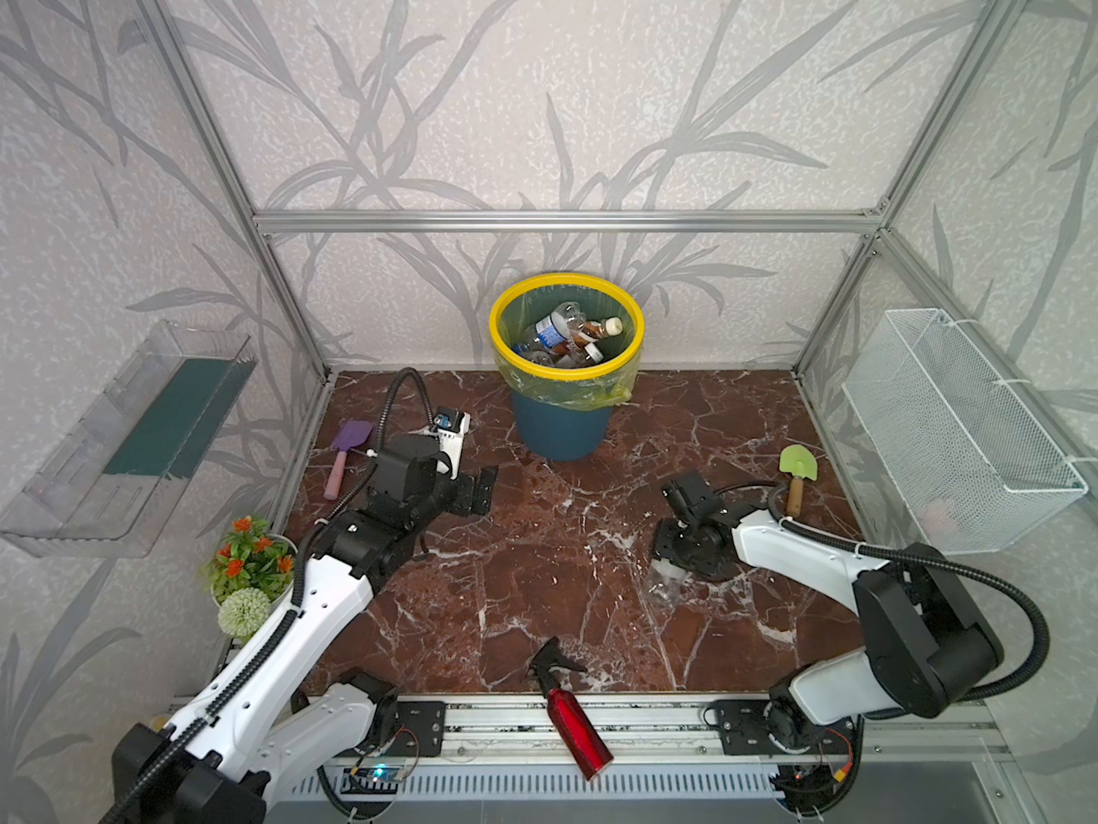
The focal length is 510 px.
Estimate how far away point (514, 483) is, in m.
1.035
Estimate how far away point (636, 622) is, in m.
0.857
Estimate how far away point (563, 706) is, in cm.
74.4
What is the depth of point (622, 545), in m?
0.946
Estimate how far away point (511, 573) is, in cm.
91.3
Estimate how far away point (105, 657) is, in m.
0.668
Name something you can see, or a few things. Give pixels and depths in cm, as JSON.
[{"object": "aluminium base rail", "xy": [442, 729], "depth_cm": 74.7}, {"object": "teal bin with yellow rim", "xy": [566, 362], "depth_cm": 99.8}, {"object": "purple toy shovel", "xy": [349, 433], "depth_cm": 109.3}, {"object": "red spray bottle", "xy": [549, 660], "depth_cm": 80.1}, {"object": "yellow-green bin liner bag", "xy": [572, 357], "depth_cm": 99.2}]
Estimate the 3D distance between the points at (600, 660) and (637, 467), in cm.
39.3
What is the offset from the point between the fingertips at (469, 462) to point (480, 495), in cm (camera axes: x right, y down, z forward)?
2.6, 3.7, -8.4
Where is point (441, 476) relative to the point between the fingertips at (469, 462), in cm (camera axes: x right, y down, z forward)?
-2.1, 0.7, -11.2
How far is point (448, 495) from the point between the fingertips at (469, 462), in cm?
12.3
